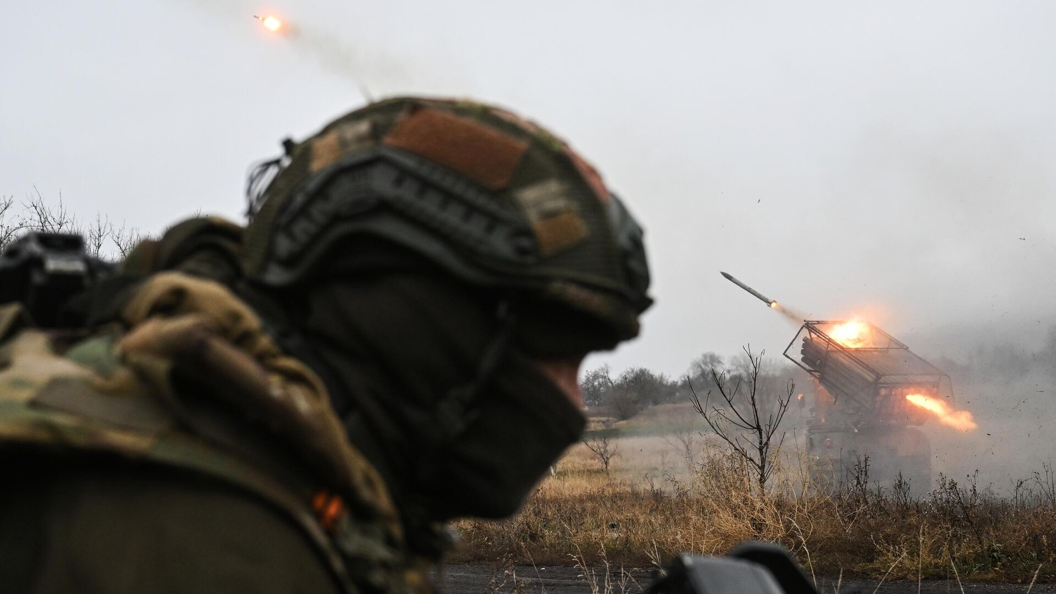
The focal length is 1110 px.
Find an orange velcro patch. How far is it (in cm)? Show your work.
Position in the image: (460, 146)
Endpoints: (396, 125), (518, 164)
Size in the image = √((518 − 396)² + (164 − 125)²) = 128 px
True size ≈ 9.5 cm
Distance = focal length × true size ÷ size in the image = 1110 × 9.5 ÷ 128 = 82.4 cm
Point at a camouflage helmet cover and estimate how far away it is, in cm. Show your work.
Position in the image: (455, 205)
Endpoints: (278, 174), (639, 240)
Size in the image = √((639 − 278)² + (240 − 174)²) = 367 px
True size ≈ 27.0 cm
Distance = focal length × true size ÷ size in the image = 1110 × 27.0 ÷ 367 = 81.7 cm
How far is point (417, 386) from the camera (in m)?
0.806
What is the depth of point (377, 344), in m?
0.804
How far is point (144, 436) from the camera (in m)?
0.775
